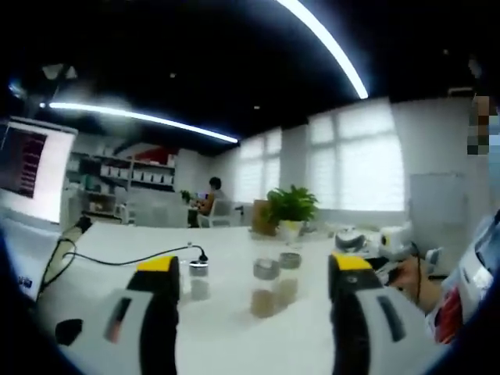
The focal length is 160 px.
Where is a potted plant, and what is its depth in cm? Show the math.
Position in the image: (291, 208)
Opposite edges: (274, 224), (306, 188)
Apparent size = √((306 − 274)² + (224 − 188)²) = 48 px
Physical size ≈ 31.8 cm
Distance from the camera = focal length × physical size / apparent size = 160 × 31.8 / 48 = 106.0 cm
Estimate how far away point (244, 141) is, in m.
4.51
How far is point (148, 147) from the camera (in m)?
4.27
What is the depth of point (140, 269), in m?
0.07
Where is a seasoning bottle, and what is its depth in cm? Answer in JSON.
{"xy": [266, 269], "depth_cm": 27.1}
